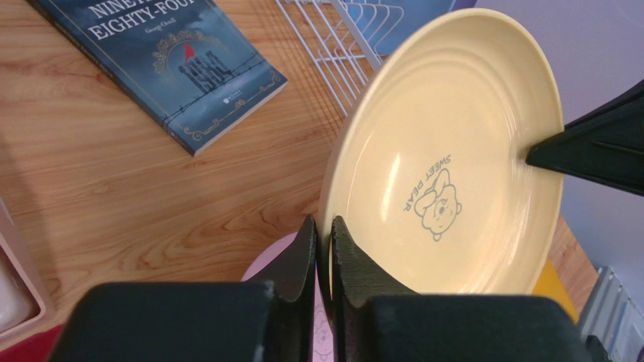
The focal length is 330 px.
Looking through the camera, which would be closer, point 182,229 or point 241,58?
point 182,229

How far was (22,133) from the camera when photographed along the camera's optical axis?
25.7cm

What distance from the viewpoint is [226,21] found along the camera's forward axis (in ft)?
1.23

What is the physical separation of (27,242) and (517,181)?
353 millimetres

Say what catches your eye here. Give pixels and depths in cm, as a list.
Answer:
- cream-tan plate (446, 151): 18.7 cm
- dark blue book (166, 68): 32.1 cm

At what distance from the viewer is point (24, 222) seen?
237 mm

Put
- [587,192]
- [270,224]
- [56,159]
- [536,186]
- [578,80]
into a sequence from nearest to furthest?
[536,186]
[56,159]
[270,224]
[578,80]
[587,192]

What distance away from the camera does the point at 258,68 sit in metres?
0.38

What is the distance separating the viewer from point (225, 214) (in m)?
0.32

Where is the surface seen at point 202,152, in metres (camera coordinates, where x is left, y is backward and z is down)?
(0.124, -0.327, -0.032)

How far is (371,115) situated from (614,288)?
0.79 metres

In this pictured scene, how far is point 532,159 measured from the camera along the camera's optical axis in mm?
217

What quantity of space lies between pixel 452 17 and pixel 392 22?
0.46 m

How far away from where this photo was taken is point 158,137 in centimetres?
31.0

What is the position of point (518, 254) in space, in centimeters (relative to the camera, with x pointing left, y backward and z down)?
(-13.6, -22.9, 5.0)

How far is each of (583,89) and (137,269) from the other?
0.76 metres

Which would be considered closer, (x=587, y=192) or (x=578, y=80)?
(x=578, y=80)

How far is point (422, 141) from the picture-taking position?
0.579 ft
